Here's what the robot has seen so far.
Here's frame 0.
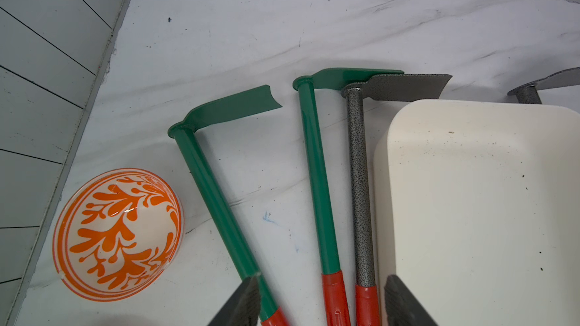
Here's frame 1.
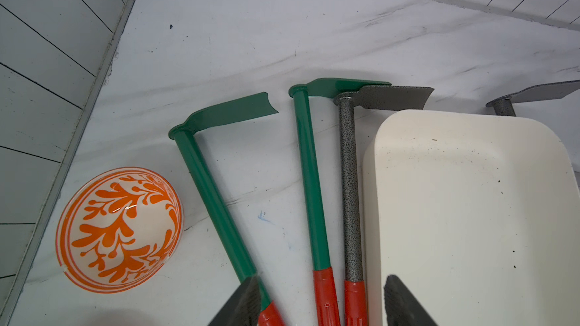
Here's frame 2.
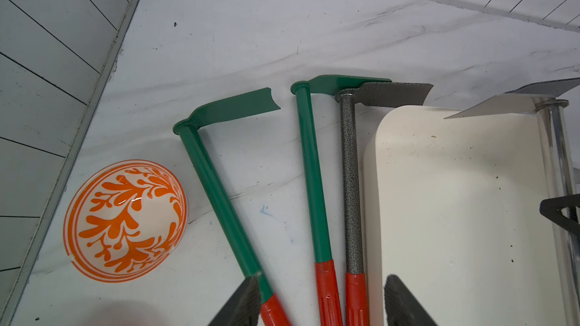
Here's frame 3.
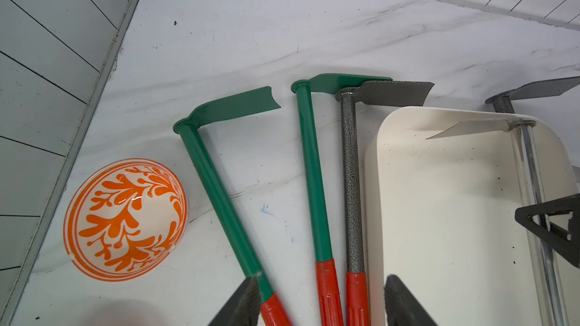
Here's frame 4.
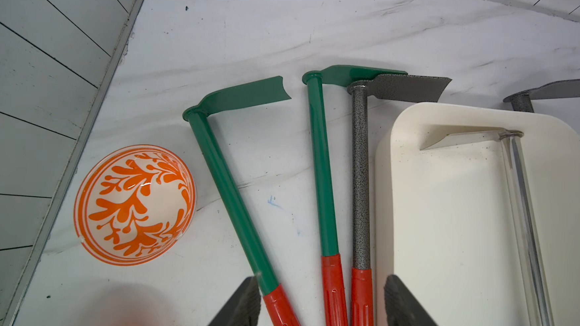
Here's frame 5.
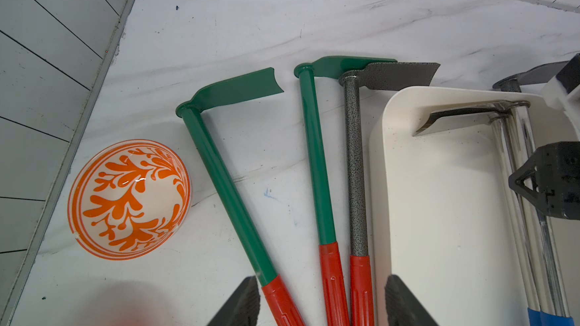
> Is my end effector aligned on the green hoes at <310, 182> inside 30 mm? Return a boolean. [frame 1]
False
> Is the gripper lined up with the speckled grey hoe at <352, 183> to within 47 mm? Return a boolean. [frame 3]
False
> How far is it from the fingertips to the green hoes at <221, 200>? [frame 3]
206 mm.
